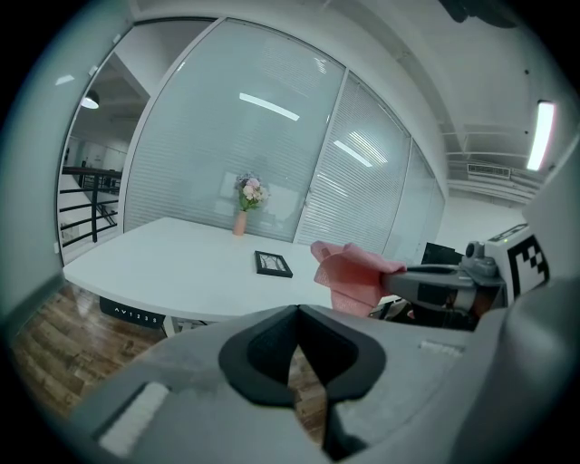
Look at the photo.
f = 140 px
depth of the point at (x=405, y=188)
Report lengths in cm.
122.4 centimetres
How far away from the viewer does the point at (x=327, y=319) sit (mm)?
78 millimetres
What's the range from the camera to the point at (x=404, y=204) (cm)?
128.0 centimetres
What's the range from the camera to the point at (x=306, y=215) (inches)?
34.9 inches
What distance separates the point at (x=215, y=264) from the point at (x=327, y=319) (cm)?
35.4 centimetres
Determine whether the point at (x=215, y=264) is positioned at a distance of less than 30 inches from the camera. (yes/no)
yes
